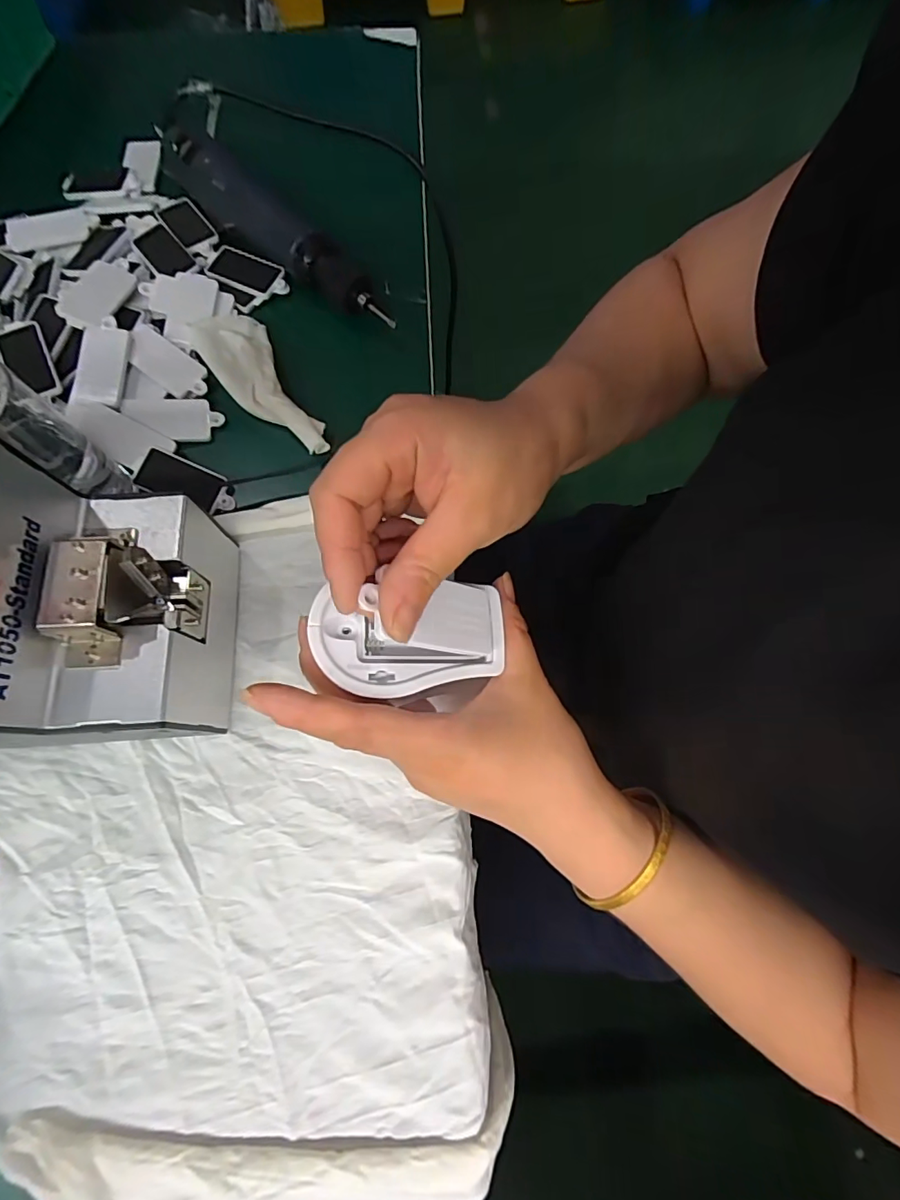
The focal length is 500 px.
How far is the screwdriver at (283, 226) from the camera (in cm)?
40.6
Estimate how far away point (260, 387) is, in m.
0.37
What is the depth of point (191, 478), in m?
0.36
